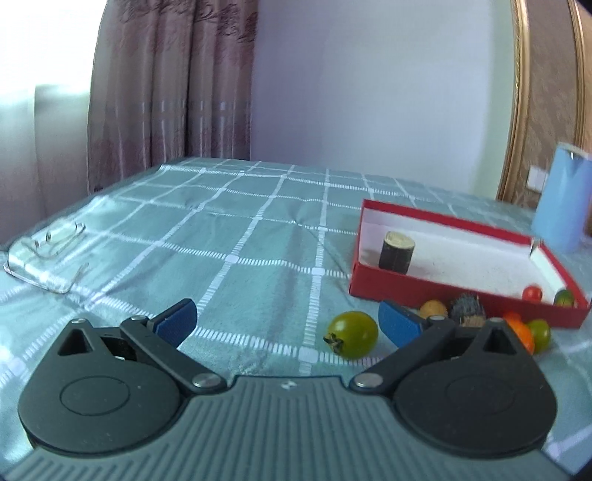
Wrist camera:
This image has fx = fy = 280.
Between the red box at (426,292) and the spot at pixel (505,249), what's the distance? A rough figure will do.
258 mm
Between the spot at pixel (178,199) and the spot at pixel (368,278), what's the distance? A rough figure will do.
321 mm
Between the spot at pixel (126,264) and the spot at pixel (80,225), what's the distance? A rough figure will do.
136 mm
Between the spot at pixel (324,46) and the spot at pixel (204,222), what's the distance? A rough figure will do.
1119 mm
depth from camera for the spot at pixel (505,249)
A rough figure will do.
335 mm
From where this photo was taken, how far away is the red box at (426,292)? A rough figure will do.
210 mm
What's nearer the camera in this picture, the spot at pixel (178,199) or the spot at pixel (80,225)?
the spot at pixel (80,225)
Report the depth value at the spot at pixel (204,222). A rough figure will do.
346 mm
